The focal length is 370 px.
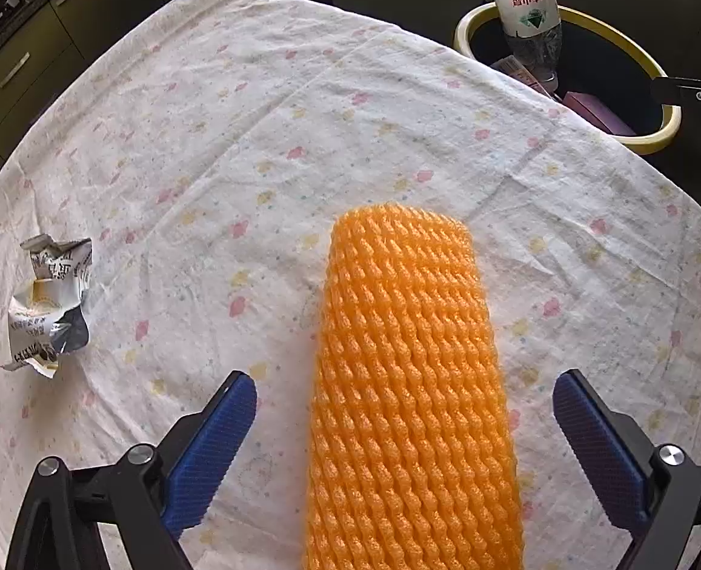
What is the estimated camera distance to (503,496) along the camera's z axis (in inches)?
3.58

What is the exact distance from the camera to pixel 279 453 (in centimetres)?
13.3

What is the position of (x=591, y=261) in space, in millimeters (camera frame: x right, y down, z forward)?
(105, -10, 139)

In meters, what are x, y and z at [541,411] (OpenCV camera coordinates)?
(0.071, 0.049, 0.122)

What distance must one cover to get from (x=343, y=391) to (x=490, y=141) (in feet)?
0.46

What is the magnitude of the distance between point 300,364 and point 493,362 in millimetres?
73

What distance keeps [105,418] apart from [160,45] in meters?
0.30

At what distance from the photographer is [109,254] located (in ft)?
0.59

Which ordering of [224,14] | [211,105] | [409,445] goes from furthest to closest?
1. [224,14]
2. [211,105]
3. [409,445]

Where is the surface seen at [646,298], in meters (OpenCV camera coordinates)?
(0.131, 0.007, 0.128)

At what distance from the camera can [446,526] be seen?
8.6 cm

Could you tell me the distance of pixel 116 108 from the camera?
23.7cm

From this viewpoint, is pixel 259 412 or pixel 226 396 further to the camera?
pixel 259 412

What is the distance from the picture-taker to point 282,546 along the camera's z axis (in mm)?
118

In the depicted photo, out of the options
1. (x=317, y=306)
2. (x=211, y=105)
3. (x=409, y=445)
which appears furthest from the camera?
(x=211, y=105)

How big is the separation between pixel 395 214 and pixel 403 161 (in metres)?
0.06

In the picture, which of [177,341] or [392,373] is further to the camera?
[177,341]

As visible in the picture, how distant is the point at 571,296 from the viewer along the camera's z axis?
13.5 centimetres

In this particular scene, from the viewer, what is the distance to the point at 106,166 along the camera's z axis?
0.21m

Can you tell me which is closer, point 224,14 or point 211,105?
point 211,105

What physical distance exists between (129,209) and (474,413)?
20.6 centimetres

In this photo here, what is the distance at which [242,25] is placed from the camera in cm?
24.9

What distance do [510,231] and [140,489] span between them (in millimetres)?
159
